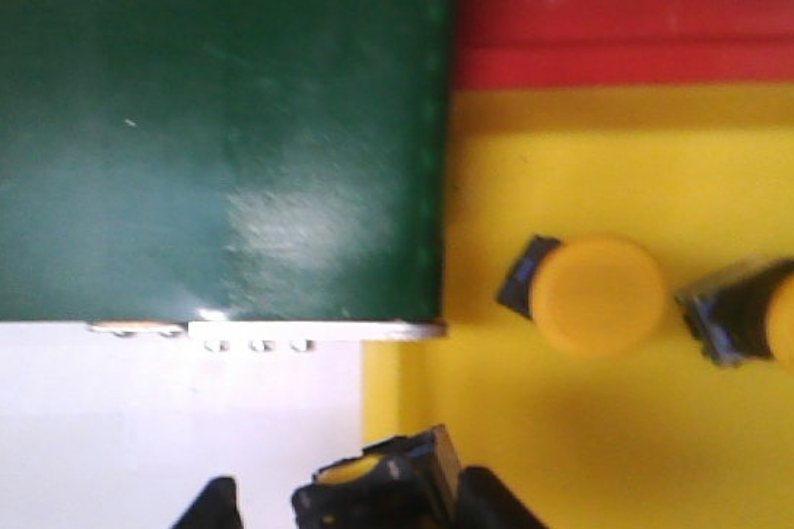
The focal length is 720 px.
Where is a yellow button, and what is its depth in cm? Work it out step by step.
Pixel: (599, 292)
Endpoints: (530, 297), (667, 297)
Size in the image = 667 - 530 = 137 px
Real size ≈ 3.8 cm
Depth = focal length * real size / size in the image = 720 * 3.8 / 137 = 20.0 cm
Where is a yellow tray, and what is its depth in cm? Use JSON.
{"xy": [666, 463], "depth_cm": 28.5}
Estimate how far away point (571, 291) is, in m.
0.208
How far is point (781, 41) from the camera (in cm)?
24.5
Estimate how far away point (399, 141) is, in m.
0.218
